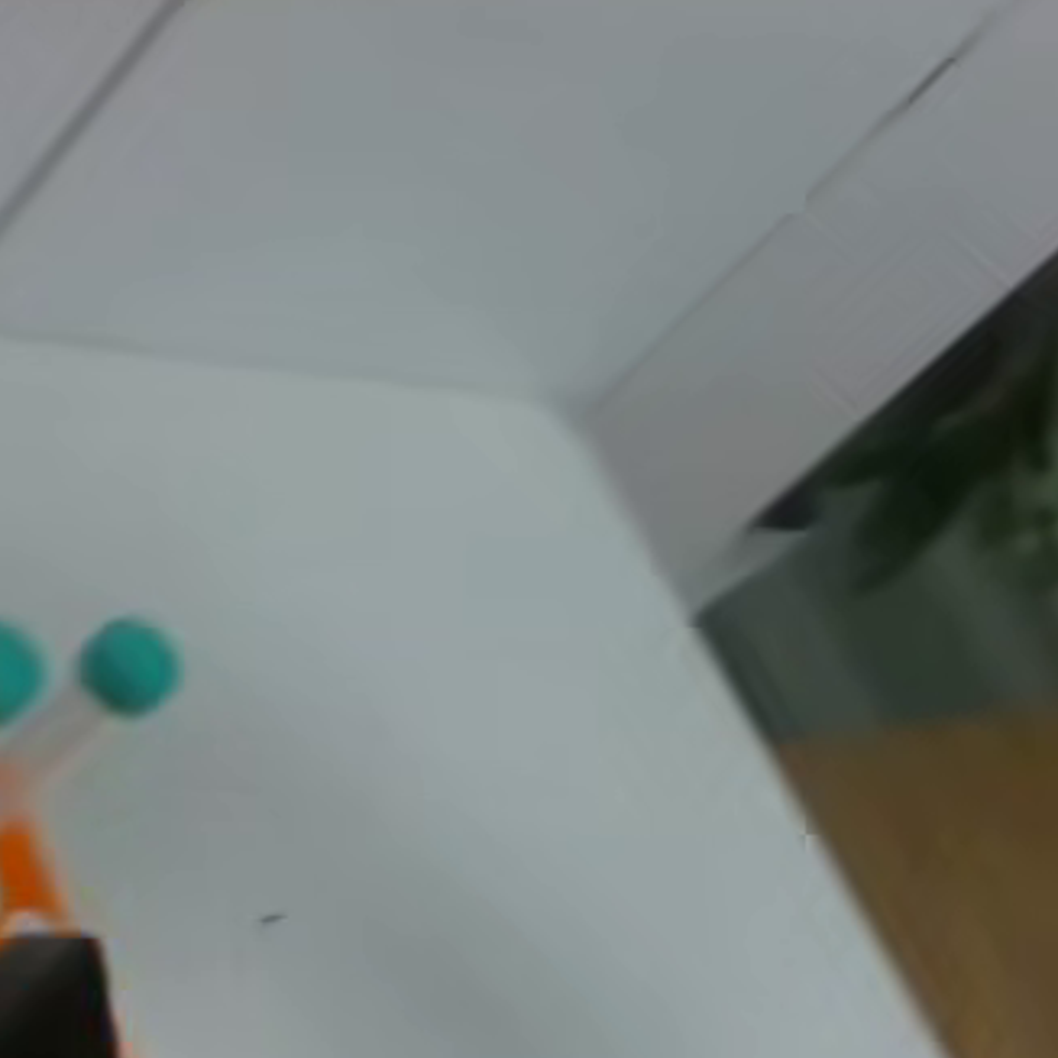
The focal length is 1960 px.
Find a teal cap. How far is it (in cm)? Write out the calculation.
Pixel: (127, 664)
Opposite edges: (97, 633), (164, 699)
Size in pixels = sqrt((164 - 97)**2 + (699 - 633)**2) = 94 px
Real size ~ 2.0 cm
Depth = focal length * real size / size in pixels = 1960 * 2.0 / 94 = 41.7 cm
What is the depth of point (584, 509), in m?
0.88
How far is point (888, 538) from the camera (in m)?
1.73
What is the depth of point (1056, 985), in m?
2.63
